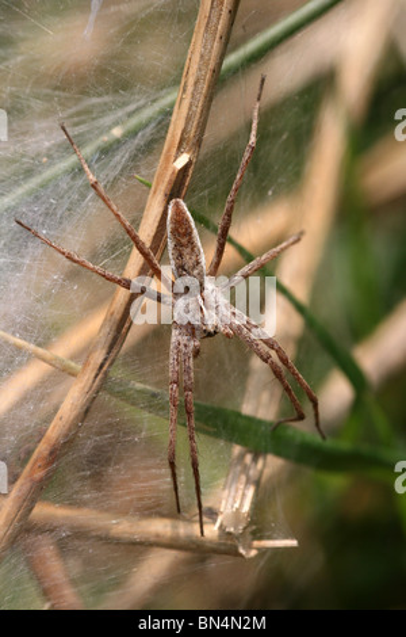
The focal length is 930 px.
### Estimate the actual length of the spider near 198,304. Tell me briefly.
Approximately 4.2 cm.

